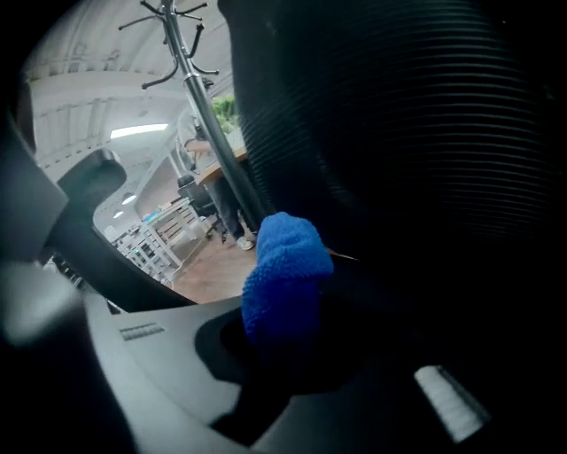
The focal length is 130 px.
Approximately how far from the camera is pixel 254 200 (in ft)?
1.257

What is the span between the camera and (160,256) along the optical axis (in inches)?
65.38

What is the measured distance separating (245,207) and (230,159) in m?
0.141

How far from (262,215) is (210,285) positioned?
1021mm

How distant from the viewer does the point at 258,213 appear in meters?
0.396

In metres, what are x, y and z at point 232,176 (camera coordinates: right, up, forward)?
(-0.140, 0.129, 0.337)

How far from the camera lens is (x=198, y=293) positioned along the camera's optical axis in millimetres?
994

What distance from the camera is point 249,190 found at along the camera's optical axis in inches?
14.52

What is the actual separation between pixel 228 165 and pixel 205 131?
111 mm

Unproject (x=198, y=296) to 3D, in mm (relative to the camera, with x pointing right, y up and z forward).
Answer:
(-741, -615, 953)

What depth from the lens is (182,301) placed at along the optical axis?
130 millimetres

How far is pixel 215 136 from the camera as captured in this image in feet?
0.935

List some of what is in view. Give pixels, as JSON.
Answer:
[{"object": "blue cloth", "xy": [282, 274]}]

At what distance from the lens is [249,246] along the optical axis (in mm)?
1299
